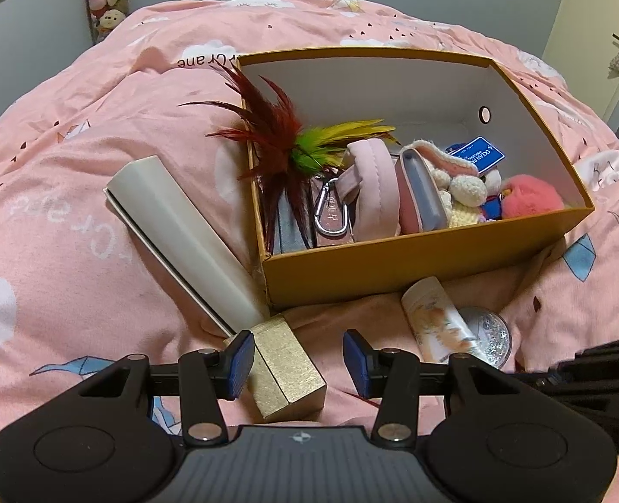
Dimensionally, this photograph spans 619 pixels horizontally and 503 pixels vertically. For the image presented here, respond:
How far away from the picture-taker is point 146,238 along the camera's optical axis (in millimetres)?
187

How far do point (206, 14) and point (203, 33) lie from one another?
0.222 feet

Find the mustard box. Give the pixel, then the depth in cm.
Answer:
(407, 245), 19.0 cm

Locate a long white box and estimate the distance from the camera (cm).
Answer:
(183, 232), 18.9 cm

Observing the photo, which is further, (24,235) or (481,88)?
(481,88)

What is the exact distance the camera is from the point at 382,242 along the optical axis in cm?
18.0

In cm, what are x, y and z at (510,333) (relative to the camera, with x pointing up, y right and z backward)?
(-7.2, 18.3, -24.5)

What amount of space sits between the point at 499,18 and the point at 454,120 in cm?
219.3

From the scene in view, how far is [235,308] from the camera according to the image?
0.698ft

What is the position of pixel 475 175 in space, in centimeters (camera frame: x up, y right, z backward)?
(6.9, 14.8, -25.5)

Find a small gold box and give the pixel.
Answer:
(286, 370)

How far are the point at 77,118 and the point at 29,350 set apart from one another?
0.412 m

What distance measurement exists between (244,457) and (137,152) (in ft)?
0.753

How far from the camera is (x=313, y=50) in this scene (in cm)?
26.3

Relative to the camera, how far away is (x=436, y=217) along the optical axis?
207mm

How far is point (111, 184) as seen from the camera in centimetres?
17.0

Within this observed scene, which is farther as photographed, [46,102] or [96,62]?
[96,62]

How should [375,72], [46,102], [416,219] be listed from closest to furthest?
1. [416,219]
2. [375,72]
3. [46,102]

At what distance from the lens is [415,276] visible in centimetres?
25.0

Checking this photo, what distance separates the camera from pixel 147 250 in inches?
7.43

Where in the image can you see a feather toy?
(282, 141)
